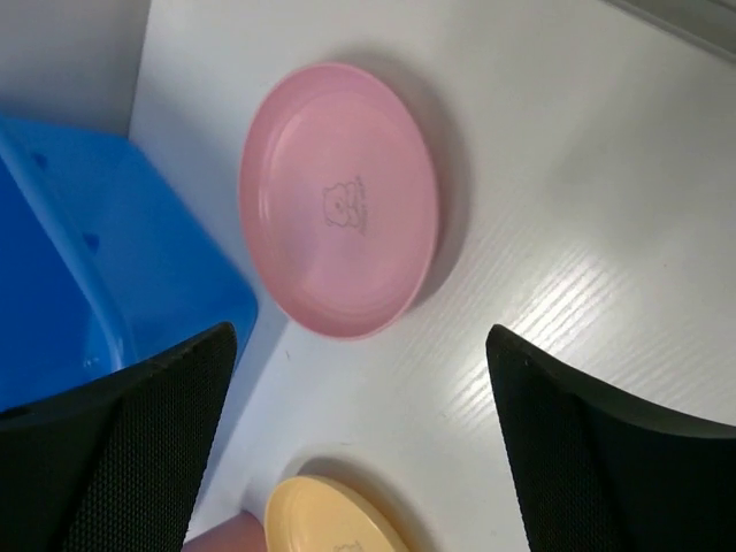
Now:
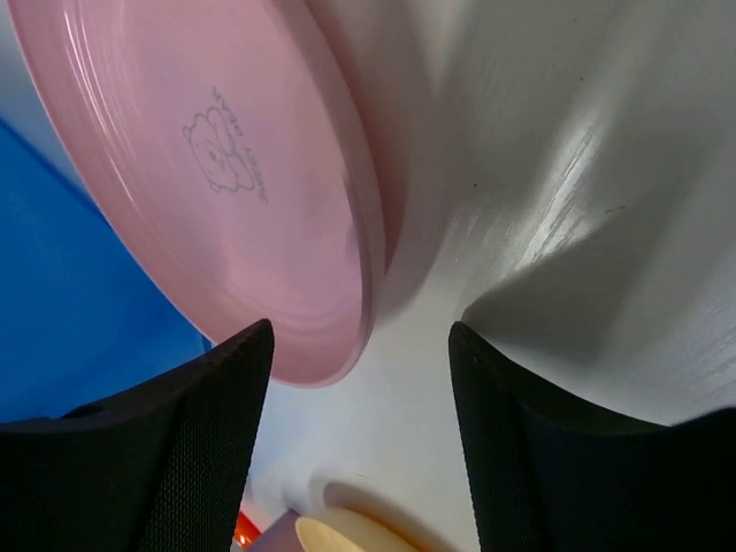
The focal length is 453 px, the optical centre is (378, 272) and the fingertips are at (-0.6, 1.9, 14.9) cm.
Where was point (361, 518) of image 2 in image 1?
[337, 482]
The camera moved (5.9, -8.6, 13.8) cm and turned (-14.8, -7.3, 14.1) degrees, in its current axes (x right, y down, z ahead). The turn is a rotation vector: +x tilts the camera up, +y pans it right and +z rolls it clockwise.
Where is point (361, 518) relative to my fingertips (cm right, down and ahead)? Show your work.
In image 1: (337, 482)
Lens distortion: small
With the camera's turn undone = (337, 482) rotated by (14.8, 7.3, -14.1) degrees = (430, 350)
Shift in y = 350 − 518 = -168 px
Pixels from centre = 350 − 272 = 78 px
Depth = (focal length × move down − pixels from centre × move ahead) ÷ shift = (453 × (-8.6) − 78 × 13.8) ÷ (-168) = (-3895.8 − 1076.4) ÷ (-168) = -4972.2 ÷ (-168) = 29.6 cm
Right of the camera = (x − centre x) × depth ÷ focal length = (361 − 378) × 29.6 ÷ 453 = -1.1 cm
Down from the camera = (y − centre y) × depth ÷ focal length = (518 − 272) × 29.6 ÷ 453 = 16.1 cm
Offset = (right, down, depth) − fingertips = (-1.1, 16.1, 29.6) − (-0.6, 1.9, 14.9) = (-0.5, 14.2, 14.7) cm
Would closing now pinch that exact spot? no
